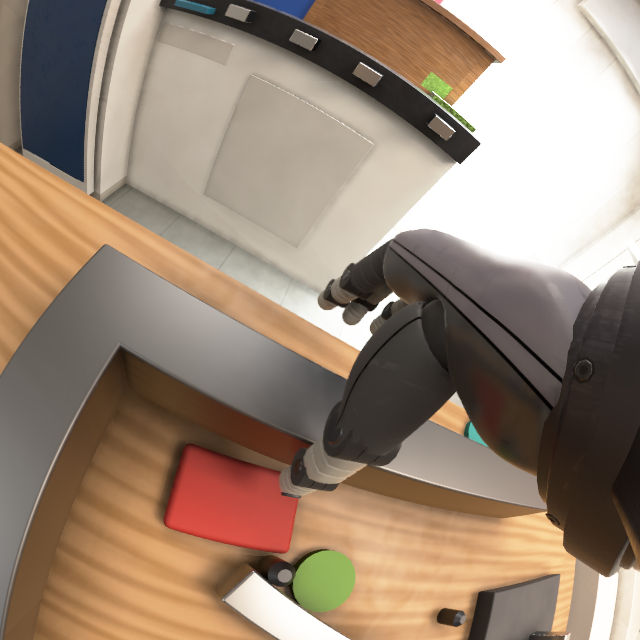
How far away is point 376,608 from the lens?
141 mm

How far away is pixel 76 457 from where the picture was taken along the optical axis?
9.0 centimetres

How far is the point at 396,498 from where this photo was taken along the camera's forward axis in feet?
0.633

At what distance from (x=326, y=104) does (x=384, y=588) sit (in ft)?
3.447

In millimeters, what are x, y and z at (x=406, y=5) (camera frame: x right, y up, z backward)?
(284, 1033, -583)

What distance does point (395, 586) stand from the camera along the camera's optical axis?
15.6 cm

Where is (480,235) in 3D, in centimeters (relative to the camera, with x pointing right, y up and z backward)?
(117.9, 62.1, -196.3)

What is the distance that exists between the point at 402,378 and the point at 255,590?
13.8 centimetres

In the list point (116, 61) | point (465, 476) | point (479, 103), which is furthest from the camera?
point (479, 103)

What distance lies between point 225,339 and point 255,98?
3.236ft

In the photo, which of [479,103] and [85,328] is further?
[479,103]

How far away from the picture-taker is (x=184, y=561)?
0.114 m

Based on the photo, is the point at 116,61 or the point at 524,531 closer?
the point at 524,531

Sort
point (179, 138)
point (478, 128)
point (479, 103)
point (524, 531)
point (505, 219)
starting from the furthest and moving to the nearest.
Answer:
point (505, 219) → point (478, 128) → point (479, 103) → point (179, 138) → point (524, 531)

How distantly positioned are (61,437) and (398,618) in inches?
9.52

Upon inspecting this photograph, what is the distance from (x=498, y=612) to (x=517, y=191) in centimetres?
219.2

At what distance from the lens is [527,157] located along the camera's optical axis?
4.678ft

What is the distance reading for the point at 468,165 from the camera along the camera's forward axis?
161.6cm

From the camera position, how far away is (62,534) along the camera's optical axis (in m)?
0.087

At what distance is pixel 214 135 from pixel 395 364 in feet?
3.770

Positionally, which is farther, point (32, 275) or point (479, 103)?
point (479, 103)

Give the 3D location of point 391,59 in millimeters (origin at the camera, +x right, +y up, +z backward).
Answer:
(246, 897, -756)

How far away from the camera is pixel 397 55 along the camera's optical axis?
73.9 cm
